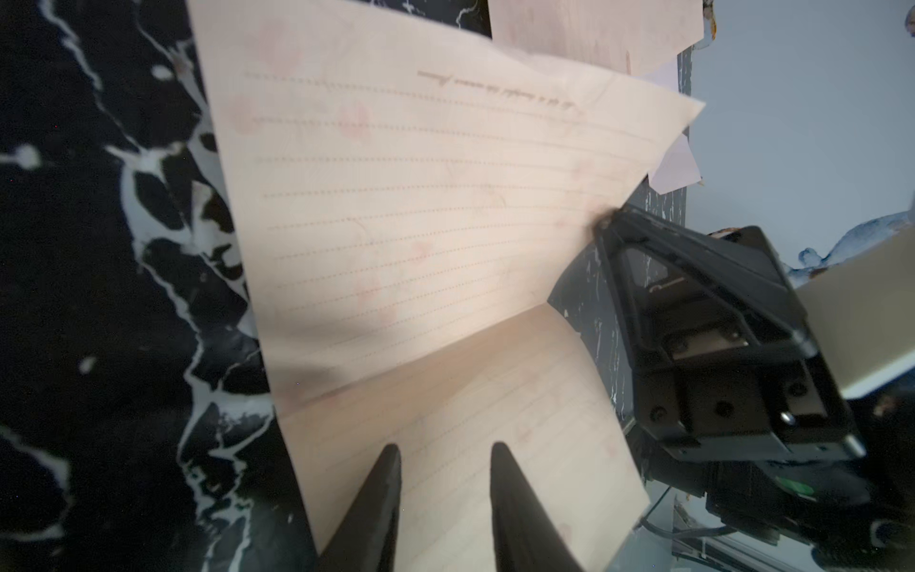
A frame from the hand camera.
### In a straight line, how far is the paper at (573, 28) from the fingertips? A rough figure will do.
26 centimetres

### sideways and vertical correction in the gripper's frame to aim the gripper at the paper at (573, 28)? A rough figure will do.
right by 9 centimetres; up by 13 centimetres

